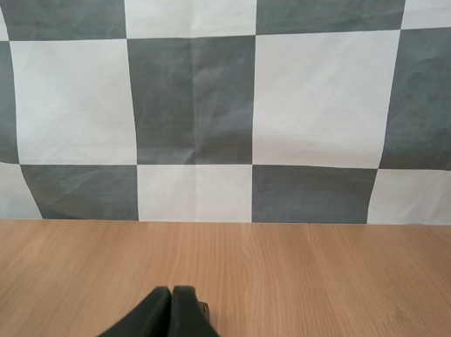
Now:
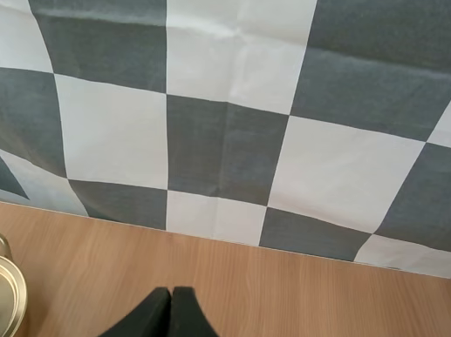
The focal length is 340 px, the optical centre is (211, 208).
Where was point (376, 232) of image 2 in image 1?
[381, 165]
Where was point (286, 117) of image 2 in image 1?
[253, 38]
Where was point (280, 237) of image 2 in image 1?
[275, 204]
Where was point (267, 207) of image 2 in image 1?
[252, 165]
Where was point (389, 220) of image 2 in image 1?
[391, 140]
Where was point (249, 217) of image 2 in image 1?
[235, 183]
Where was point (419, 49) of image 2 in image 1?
out of view
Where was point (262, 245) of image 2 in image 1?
[255, 220]
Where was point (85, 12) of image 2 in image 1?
out of view
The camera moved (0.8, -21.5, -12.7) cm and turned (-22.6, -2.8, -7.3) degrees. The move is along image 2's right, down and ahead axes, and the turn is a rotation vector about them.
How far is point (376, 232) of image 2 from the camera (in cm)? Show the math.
In image 1: (381, 165)
Lens distortion: small
With the camera's turn undone = (381, 165) rotated by (22.6, 2.8, 7.3) degrees = (441, 39)
Parallax in y = 39 − 232 = -193 px
Pixels from centre = 39 − 208 = -169 px
Depth = (focal length × move down − pixels from centre × move ahead) ÷ parallax = (340 × (-21.5) − (-169) × (-12.7)) ÷ (-193) = (-7310 − 2146.3) ÷ (-193) = -9456.3 ÷ (-193) = 49.0 cm
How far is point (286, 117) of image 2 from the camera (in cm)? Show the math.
In image 1: (253, 38)
Lens distortion: small
With the camera's turn undone = (253, 38) rotated by (22.6, 2.8, 7.3) degrees = (329, -176)
Parallax in y = -176 − 117 = -293 px
Pixels from centre = -176 − 208 = -384 px
Depth = (focal length × move down − pixels from centre × move ahead) ÷ parallax = (340 × (-21.5) − (-384) × (-12.7)) ÷ (-293) = (-7310 − 4876.8) ÷ (-293) = -12186.8 ÷ (-293) = 41.6 cm
